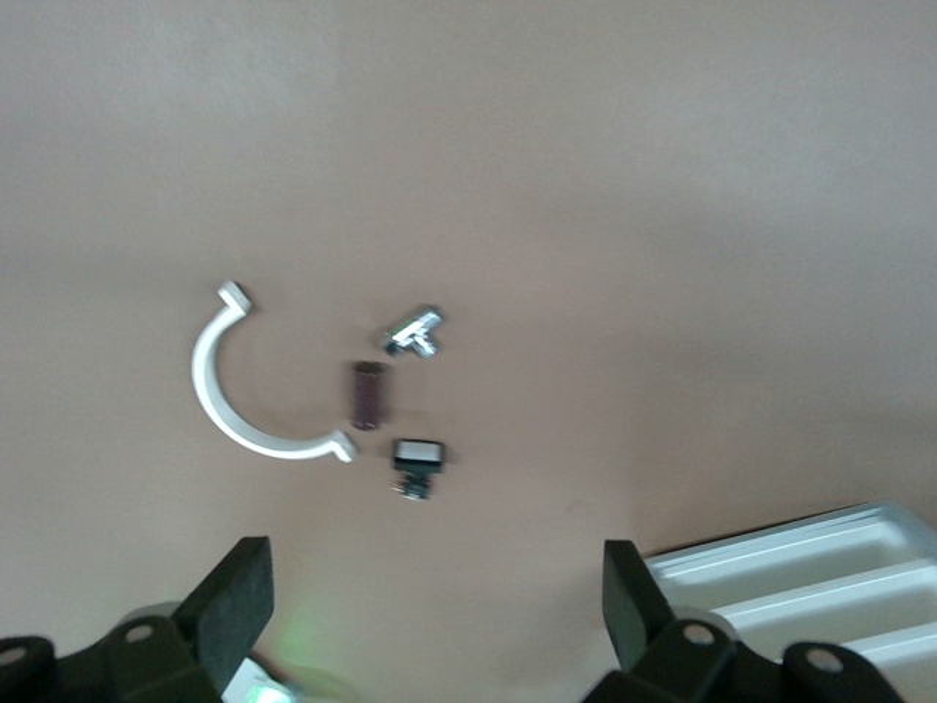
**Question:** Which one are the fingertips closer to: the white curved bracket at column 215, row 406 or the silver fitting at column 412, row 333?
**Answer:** The silver fitting.

